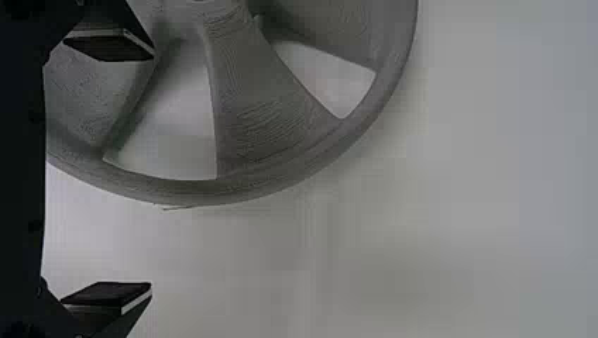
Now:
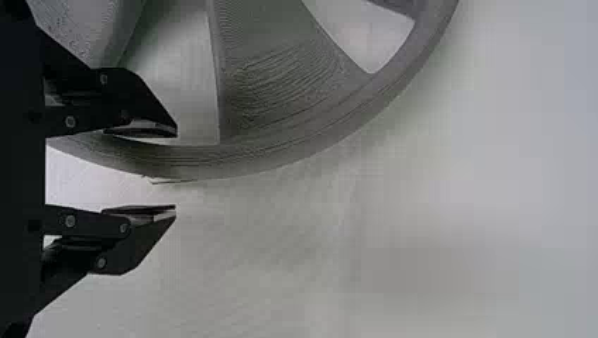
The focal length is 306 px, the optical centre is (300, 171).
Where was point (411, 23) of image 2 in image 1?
[373, 74]
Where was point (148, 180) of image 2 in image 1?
[159, 207]
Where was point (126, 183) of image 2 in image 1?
[140, 209]
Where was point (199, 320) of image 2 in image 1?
[201, 322]
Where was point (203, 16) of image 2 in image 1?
[203, 71]
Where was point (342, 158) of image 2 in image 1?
[318, 185]
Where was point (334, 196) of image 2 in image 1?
[313, 217]
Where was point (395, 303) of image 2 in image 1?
[364, 304]
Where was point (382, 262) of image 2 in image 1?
[353, 271]
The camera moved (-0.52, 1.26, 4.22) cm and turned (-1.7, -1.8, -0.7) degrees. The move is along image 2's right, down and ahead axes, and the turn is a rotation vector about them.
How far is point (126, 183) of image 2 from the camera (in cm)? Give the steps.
Match in image 1: (140, 209)
Lens distortion: small
Without the rotation = (140, 209) rotated by (1.7, 1.8, 0.7) degrees = (152, 197)
Disparity in x = 152 - 126 = 26 px
Pixels from centre = 152 - 300 = -148 px
Depth = (focal length × move right - pixels from centre × move ahead) / disparity = (306 × (-0.52) - (-148) × 4.22) / 26 = (-159.12 - (-624.56)) / 26 = 465.44 / 26 = 17.9 cm
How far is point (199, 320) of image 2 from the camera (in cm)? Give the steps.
Match in image 1: (201, 322)
Lens distortion: small
Without the rotation = (201, 322) rotated by (1.7, 1.8, 0.7) degrees = (211, 308)
Disparity in x = 211 - 199 = 12 px
Pixels from centre = 211 - 300 = -89 px
Depth = (focal length × move right - pixels from centre × move ahead) / disparity = (306 × (-0.52) - (-89) × 4.22) / 12 = (-159.12 - (-375.58)) / 12 = 216.46 / 12 = 18.0 cm
